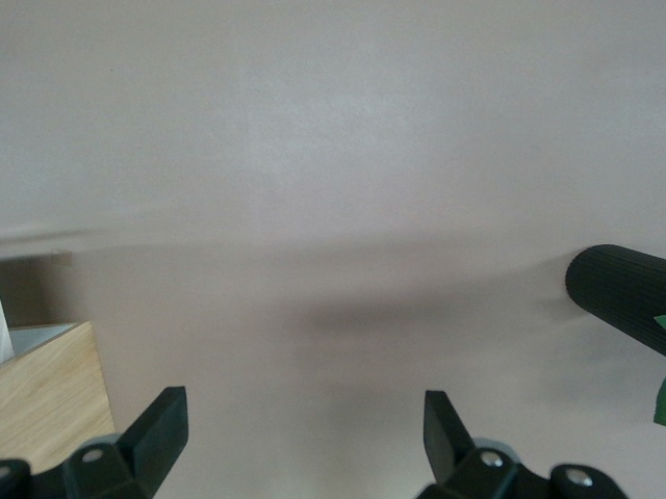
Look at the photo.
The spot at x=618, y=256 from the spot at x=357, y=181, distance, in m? 0.330 m
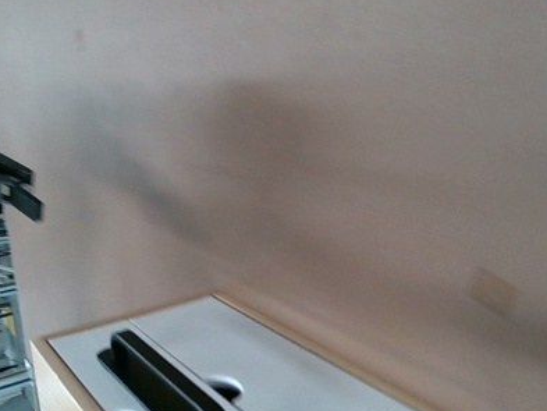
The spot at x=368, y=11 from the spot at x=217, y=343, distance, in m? 0.292 m
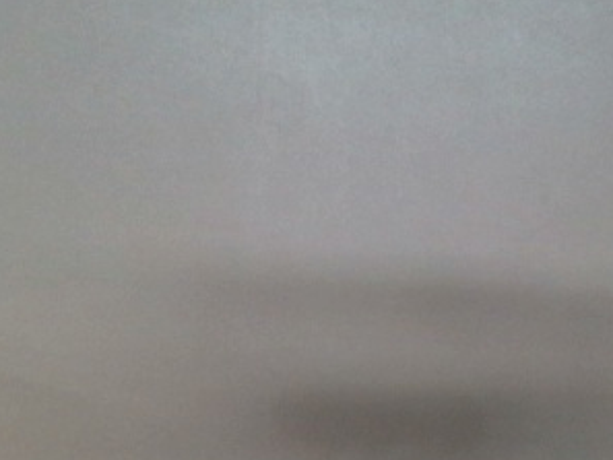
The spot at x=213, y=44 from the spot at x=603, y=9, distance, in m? 0.244 m
